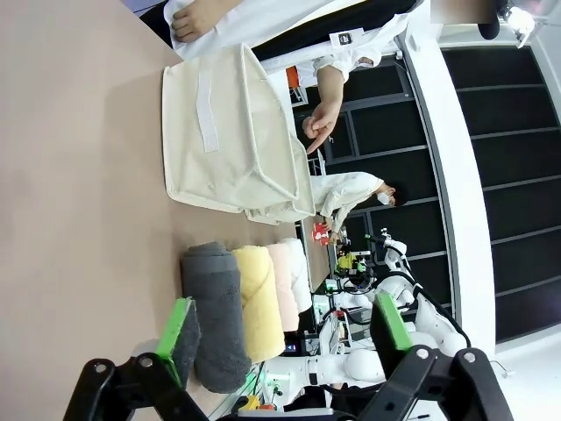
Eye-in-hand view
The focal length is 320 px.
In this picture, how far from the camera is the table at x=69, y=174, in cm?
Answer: 25.4cm
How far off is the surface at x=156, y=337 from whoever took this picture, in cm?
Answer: 33.9cm
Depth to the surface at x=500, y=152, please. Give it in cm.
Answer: 373.9cm
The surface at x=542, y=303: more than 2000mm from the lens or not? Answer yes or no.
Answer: Yes
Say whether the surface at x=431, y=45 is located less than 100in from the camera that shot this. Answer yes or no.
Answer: No
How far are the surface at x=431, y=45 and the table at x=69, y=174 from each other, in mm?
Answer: 5218mm
